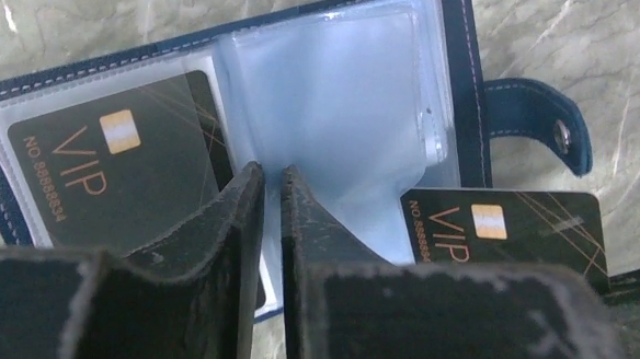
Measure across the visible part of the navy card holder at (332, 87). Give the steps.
Physical span ≈ 17.6 cm
Opposite edges: (1, 232), (557, 91)
Span in the image = √((557 - 1)² + (232 - 91)²) = 574 px
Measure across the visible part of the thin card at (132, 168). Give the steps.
Physical span ≈ 5.7 cm
Opposite edges: (34, 197), (224, 141)
Span in the image = √((224 - 34)² + (197 - 141)²) = 198 px
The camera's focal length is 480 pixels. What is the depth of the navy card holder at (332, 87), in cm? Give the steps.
Depth = focal length × physical span / span in the image = 480 × 17.6 / 574 = 14.7 cm
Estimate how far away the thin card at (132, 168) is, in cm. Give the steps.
Depth = focal length × physical span / span in the image = 480 × 5.7 / 198 = 13.8 cm
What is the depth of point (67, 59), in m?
0.14
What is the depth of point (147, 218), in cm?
14.1
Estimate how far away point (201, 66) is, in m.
0.14
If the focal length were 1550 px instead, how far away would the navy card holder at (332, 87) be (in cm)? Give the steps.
Depth = focal length × physical span / span in the image = 1550 × 17.6 / 574 = 47.5 cm
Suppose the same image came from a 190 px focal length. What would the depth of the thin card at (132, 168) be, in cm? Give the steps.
Depth = focal length × physical span / span in the image = 190 × 5.7 / 198 = 5.5 cm
